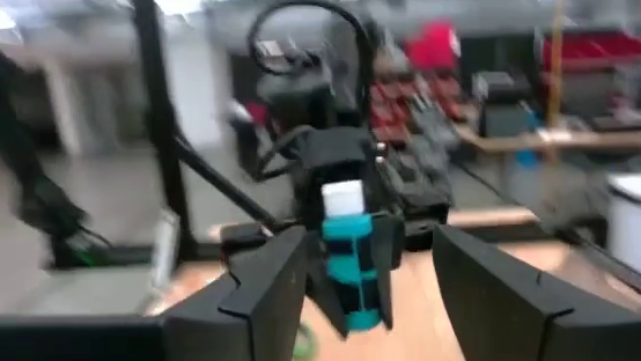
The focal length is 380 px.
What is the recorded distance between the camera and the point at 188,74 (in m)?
4.626

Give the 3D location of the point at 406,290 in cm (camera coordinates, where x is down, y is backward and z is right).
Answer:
(17.0, -57.5, 13.3)

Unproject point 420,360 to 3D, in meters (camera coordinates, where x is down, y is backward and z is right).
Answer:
(0.208, -0.430, 0.116)

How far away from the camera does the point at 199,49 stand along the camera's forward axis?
4.536 metres

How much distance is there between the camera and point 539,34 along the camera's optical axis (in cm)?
421.1

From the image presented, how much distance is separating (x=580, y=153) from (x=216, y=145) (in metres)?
3.914

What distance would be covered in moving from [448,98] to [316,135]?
2.141 m

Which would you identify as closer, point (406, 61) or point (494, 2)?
point (406, 61)

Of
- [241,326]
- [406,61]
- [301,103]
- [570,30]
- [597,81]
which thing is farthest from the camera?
[570,30]

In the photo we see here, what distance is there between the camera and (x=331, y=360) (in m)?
0.446

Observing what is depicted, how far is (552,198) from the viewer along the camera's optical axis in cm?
313.9

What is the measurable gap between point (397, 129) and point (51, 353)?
228.9 cm

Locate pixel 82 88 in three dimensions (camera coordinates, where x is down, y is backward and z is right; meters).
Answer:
(-1.119, -4.588, -2.883)

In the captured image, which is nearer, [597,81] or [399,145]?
[399,145]

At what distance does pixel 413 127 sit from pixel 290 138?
201.5 cm

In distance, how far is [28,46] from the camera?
14.479ft

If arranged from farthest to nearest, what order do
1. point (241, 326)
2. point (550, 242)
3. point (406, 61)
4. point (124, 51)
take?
1. point (124, 51)
2. point (406, 61)
3. point (550, 242)
4. point (241, 326)

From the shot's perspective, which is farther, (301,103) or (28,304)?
(28,304)

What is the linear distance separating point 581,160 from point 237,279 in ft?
11.429

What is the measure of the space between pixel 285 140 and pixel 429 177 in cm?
210.0

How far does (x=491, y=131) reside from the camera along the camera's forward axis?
7.150 ft

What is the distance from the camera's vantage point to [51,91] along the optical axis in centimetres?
457.7

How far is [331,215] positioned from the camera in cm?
25.6
